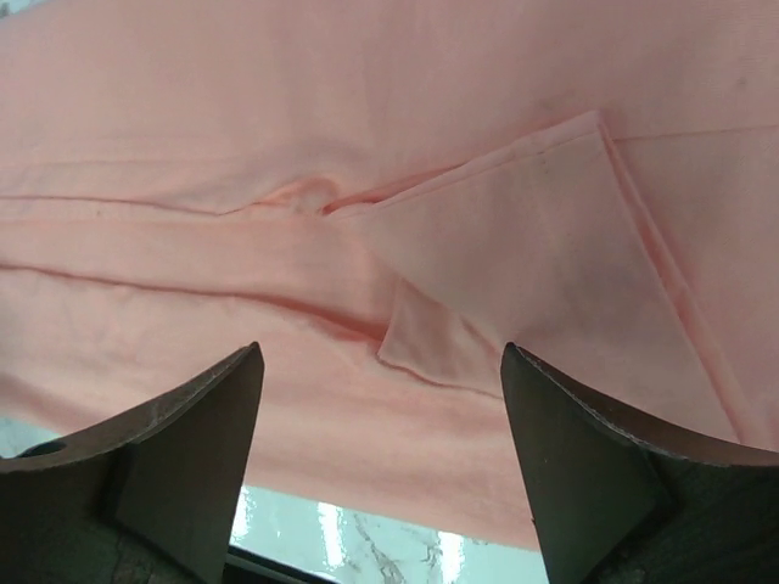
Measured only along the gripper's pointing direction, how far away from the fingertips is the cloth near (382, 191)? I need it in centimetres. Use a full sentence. To be level with the cloth near (382, 191), the gripper must still advance 6.1 centimeters.
